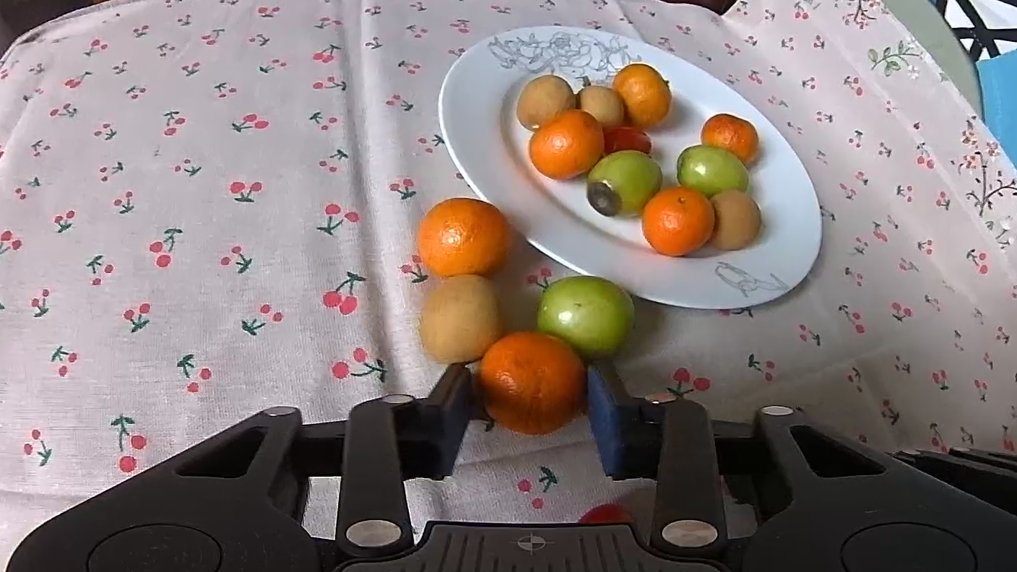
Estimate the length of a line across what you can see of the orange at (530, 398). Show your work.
Physical size ≈ 2.9 cm
Edges: (530, 332), (530, 434)
Size in pixels = 434 - 332 = 102 px
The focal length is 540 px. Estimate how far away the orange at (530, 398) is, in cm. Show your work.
Distance from the camera = focal length * physical size / size in pixels = 540 * 2.9 / 102 = 15.4 cm
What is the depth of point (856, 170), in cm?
33.0
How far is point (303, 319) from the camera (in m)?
0.169
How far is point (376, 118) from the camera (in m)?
0.240
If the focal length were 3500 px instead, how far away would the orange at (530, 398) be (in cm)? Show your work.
Distance from the camera = focal length * physical size / size in pixels = 3500 * 2.9 / 102 = 99.5 cm
